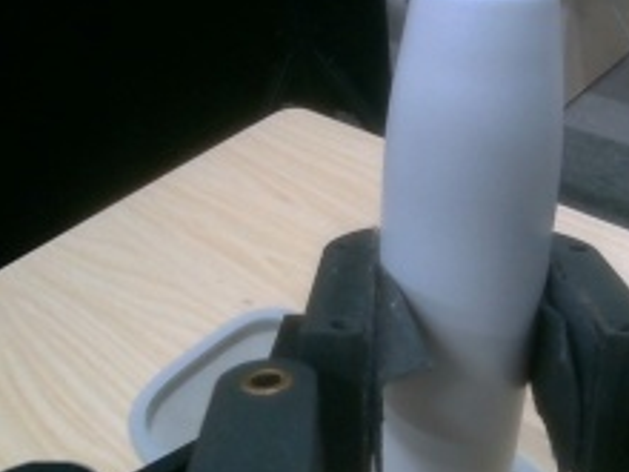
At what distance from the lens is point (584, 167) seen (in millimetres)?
1557

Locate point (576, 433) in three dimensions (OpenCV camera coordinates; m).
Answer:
(0.033, 0.025, 0.075)

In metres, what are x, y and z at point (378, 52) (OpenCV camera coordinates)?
(0.156, -0.435, 1.469)

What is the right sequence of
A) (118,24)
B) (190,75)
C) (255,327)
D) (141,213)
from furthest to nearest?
(190,75), (118,24), (141,213), (255,327)

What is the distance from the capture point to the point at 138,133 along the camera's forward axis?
1149 millimetres

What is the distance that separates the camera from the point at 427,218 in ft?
0.269

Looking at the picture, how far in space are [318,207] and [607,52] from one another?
66.34 inches

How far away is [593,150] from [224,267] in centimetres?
142.3

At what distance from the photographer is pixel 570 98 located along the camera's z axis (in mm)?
1782

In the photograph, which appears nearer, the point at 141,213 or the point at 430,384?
the point at 430,384

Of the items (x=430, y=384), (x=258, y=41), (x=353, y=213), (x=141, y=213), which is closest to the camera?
(x=430, y=384)

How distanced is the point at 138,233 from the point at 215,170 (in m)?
0.092

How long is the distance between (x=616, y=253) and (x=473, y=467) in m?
0.345

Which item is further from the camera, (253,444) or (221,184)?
(221,184)

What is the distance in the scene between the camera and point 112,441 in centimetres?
36.2

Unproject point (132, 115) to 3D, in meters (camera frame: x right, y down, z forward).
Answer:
(-0.310, -0.209, 1.128)

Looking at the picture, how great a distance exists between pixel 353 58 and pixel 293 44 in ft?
0.554

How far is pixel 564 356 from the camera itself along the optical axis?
0.079 m

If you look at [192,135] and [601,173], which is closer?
[192,135]

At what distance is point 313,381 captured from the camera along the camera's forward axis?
0.231 ft

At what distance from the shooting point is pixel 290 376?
0.071m

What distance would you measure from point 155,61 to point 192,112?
0.420ft

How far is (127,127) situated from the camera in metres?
1.127
